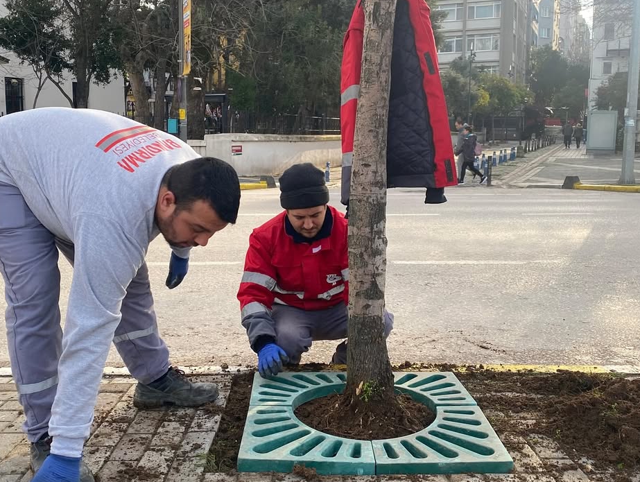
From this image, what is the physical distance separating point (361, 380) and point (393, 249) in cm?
460

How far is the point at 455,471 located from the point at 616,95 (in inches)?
1832

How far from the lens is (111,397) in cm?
337

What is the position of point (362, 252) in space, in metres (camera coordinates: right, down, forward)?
(0.18, 0.05, 2.89)

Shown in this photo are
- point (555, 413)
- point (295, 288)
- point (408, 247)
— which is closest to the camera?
point (555, 413)

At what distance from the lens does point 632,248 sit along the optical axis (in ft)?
24.9

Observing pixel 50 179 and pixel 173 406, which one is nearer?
pixel 50 179

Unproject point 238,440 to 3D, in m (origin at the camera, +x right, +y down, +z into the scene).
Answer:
(-0.34, 0.82, 2.89)

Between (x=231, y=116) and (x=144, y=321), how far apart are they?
1931cm

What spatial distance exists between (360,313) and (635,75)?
49.3 ft

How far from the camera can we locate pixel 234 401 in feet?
10.7

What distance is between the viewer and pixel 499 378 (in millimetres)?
3530

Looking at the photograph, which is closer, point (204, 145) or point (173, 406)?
point (173, 406)

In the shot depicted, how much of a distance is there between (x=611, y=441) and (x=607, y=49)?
193 feet

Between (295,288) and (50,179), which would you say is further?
(295,288)

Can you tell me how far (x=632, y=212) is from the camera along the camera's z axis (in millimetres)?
10847

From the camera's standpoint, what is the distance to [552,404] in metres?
3.15

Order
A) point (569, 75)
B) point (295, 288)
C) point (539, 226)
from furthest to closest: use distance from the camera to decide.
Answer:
point (569, 75)
point (539, 226)
point (295, 288)

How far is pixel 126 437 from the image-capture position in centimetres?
293

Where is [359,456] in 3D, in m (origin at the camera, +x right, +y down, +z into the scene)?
(0.15, 0.81, 2.62)

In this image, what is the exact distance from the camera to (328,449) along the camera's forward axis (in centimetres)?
269

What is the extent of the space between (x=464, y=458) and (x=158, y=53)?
18215 millimetres

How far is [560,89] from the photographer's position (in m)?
66.2
